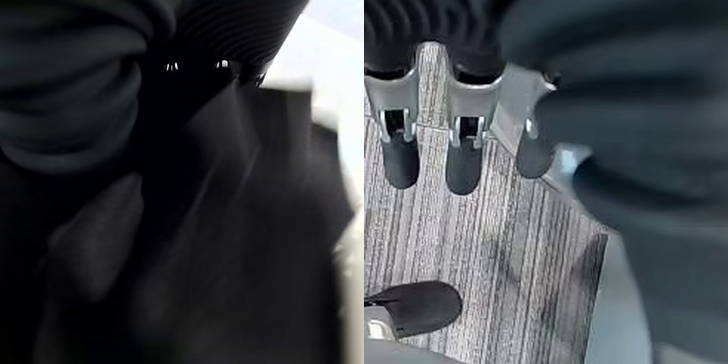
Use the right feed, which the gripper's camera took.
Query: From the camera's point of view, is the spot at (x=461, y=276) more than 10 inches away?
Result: yes
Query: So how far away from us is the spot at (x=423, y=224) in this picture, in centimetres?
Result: Maybe 56.5 centimetres.
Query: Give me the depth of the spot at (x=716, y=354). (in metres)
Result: The camera is 0.069 metres from the spot at (x=716, y=354).
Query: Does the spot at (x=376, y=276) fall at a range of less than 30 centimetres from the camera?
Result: no
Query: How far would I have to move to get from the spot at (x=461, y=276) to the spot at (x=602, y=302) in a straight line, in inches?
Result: Around 7.4 inches.
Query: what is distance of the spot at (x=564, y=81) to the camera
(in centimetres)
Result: About 7.2 centimetres.
